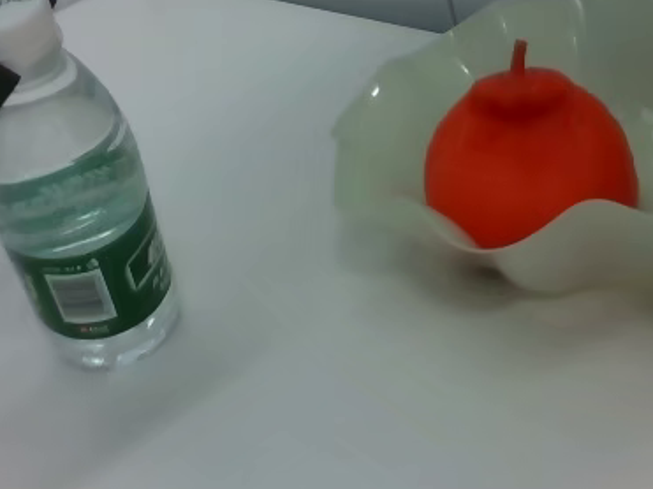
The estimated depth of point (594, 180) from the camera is 407 millimetres.
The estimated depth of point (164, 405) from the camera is 435 millimetres.
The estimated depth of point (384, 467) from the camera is 371 millimetres.
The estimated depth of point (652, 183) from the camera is 461 millimetres.
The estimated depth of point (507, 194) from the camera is 409 millimetres.
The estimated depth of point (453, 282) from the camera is 447 millimetres.
